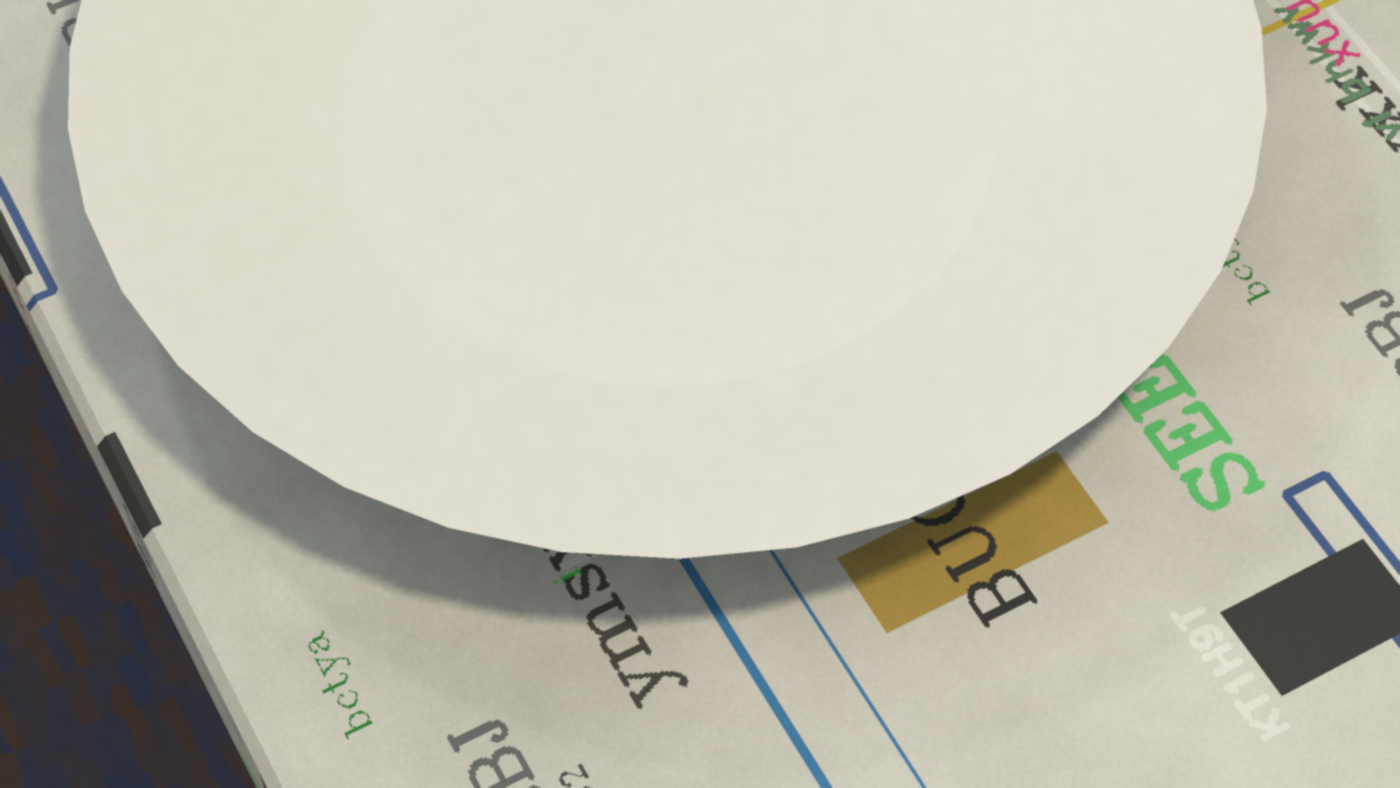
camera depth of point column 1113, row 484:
458 mm
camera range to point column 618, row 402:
460 mm
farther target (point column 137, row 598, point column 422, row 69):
point column 137, row 598
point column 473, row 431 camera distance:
448 mm
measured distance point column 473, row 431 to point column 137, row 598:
1081 mm
